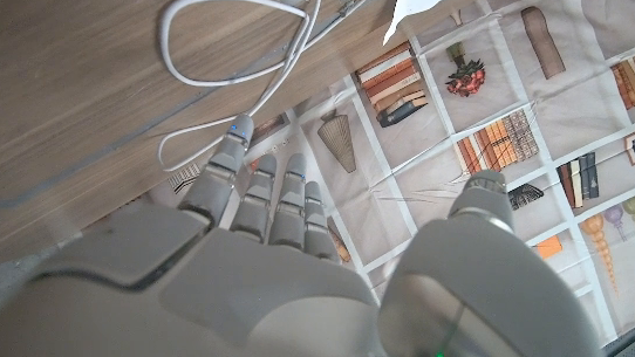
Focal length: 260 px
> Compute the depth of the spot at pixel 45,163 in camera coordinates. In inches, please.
9.9 inches.
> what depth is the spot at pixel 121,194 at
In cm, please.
46.9 centimetres.
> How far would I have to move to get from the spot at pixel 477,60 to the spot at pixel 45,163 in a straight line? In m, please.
0.756 metres.
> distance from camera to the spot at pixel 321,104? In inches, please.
23.1 inches.
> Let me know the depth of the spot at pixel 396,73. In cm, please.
59.3 centimetres.
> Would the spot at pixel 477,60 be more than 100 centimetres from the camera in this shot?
No.
